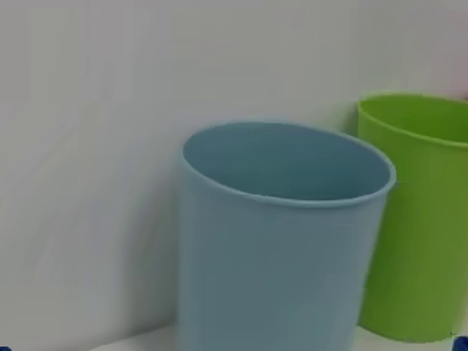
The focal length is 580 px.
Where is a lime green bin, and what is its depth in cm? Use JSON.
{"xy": [454, 176], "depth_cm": 52.0}
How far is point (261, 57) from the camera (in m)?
0.53
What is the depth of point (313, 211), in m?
0.36
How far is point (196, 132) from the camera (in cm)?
47.2
